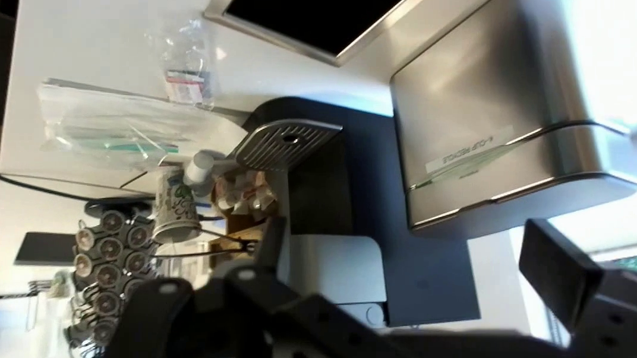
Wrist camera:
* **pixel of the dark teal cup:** Not found.
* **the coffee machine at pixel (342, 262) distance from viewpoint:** 0.574m.
